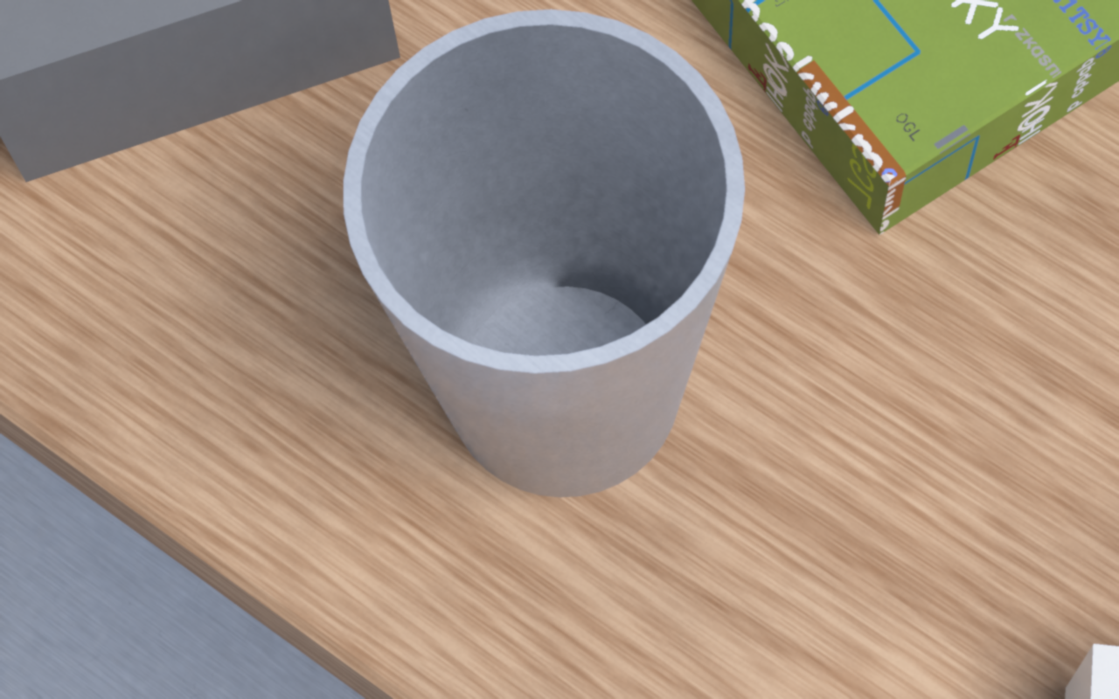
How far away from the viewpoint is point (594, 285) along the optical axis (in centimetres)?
50.5

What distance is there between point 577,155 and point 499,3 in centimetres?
8.7

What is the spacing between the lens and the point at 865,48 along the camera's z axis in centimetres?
50.2

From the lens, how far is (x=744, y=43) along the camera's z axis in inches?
20.48

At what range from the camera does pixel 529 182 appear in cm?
47.1

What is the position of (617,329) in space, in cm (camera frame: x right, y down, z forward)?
(1.2, -0.4, 50.4)

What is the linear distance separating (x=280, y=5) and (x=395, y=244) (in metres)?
0.081

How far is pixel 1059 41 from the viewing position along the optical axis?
50.1cm

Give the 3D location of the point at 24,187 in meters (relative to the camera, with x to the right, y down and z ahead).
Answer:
(-0.115, -0.035, 0.526)

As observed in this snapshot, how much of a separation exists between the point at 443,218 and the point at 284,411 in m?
0.066

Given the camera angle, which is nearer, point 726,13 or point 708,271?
point 708,271

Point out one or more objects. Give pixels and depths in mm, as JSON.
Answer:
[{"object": "cup", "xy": [548, 237], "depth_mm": 490}]

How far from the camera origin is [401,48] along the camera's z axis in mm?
535

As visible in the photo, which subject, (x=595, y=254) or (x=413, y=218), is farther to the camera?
(x=595, y=254)

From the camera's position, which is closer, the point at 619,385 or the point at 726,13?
the point at 619,385

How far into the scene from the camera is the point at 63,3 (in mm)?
493

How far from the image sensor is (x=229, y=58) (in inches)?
20.06

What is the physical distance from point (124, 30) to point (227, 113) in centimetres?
4.4
